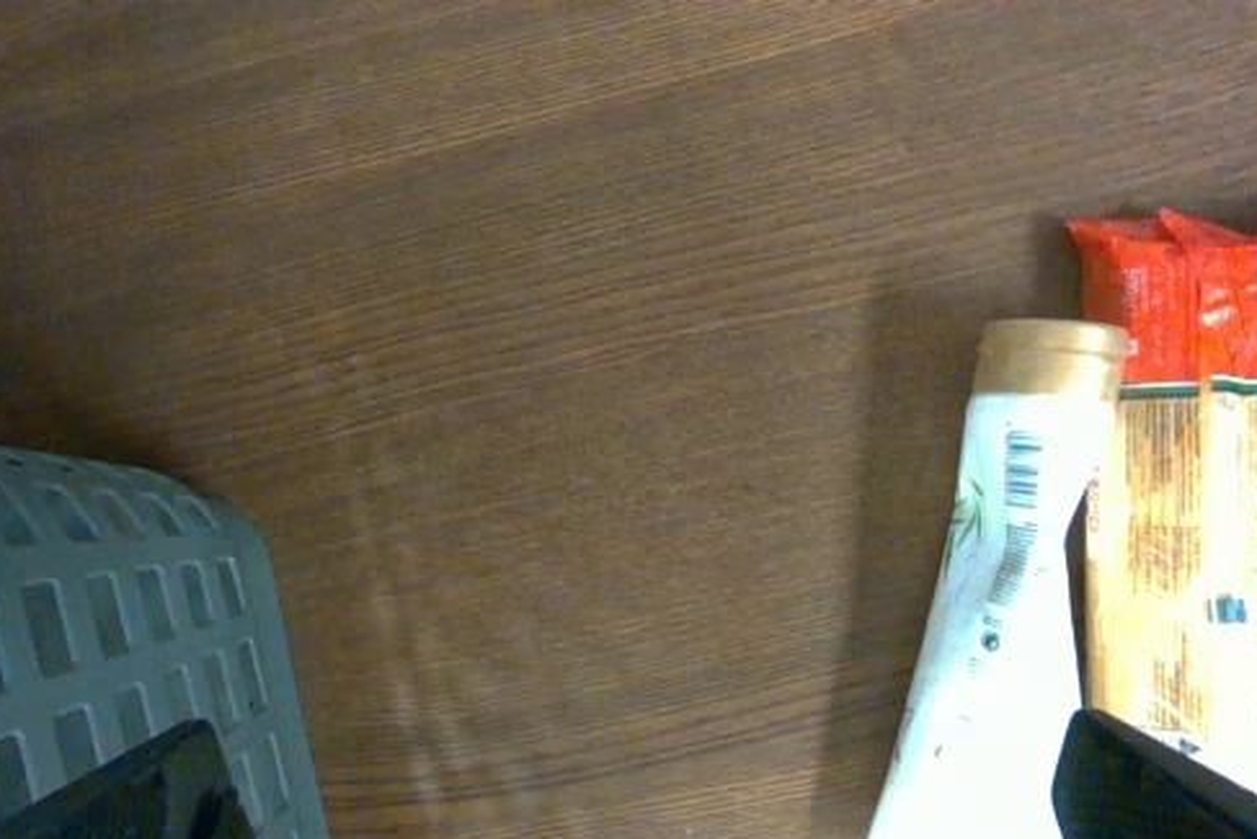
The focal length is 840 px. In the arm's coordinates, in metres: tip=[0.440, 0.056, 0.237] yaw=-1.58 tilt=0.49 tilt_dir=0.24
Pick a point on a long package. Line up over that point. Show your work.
Long package: at (1222, 615)
Going straight down, the gripper lands at: (723, 564)
Offset right in the image ~ 0.173 m
Offset up in the image ~ -0.010 m
Image right, in the arm's axes = (cos(yaw), sin(yaw)) = (cos(-1.58), sin(-1.58)) = (-0.009, -1.000)
Image up, in the arm's axes = (-sin(yaw), cos(yaw)) = (1.000, -0.009)
Move = offset right * image right + offset up * image up = 0.173 * (-0.009, -1.000) + (-0.010) * (1.000, -0.009) = (-0.012, -0.173) m
Target = tip + move = (0.440, 0.056) + (-0.012, -0.173) = (0.428, -0.117) m
Length of the move = sqrt((-0.012)**2 + (-0.173)**2) = 0.173 m
Lined up already (within 0.02 m)? 0.173 >= 0.02, so no
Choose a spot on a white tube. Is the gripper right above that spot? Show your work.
White tube: at (964, 835)
Going straight down, the gripper lands at: (723, 564)
Offset right in the image ~ 0.091 m
Offset up in the image ~ -0.096 m
Image right, in the arm's axes = (cos(yaw), sin(yaw)) = (cos(-1.58), sin(-1.58)) = (-0.009, -1.000)
Image up, in the arm's axes = (-sin(yaw), cos(yaw)) = (1.000, -0.009)
Move = offset right * image right + offset up * image up = 0.091 * (-0.009, -1.000) + (-0.096) * (1.000, -0.009) = (-0.097, -0.090) m
Target = tip + move = (0.440, 0.056) + (-0.097, -0.090) = (0.343, -0.034) m
Length of the move = sqrt((-0.097)**2 + (-0.090)**2) = 0.132 m
Lined up (within 0.02 m)? 0.132 >= 0.02, so no
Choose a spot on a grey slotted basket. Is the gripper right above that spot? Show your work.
Grey slotted basket: at (52, 620)
Going straight down, the gripper lands at: (723, 564)
Offset right in the image ~ -0.172 m
Offset up in the image ~ -0.007 m
Image right, in the arm's axes = (cos(yaw), sin(yaw)) = (cos(-1.58), sin(-1.58)) = (-0.009, -1.000)
Image up, in the arm's axes = (-sin(yaw), cos(yaw)) = (1.000, -0.009)
Move = offset right * image right + offset up * image up = -0.172 * (-0.009, -1.000) + (-0.007) * (1.000, -0.009) = (-0.005, 0.172) m
Target = tip + move = (0.440, 0.056) + (-0.005, 0.172) = (0.435, 0.228) m
Length of the move = sqrt((-0.005)**2 + 0.172**2) = 0.172 m
Lined up (within 0.02 m)? 0.172 >= 0.02, so no
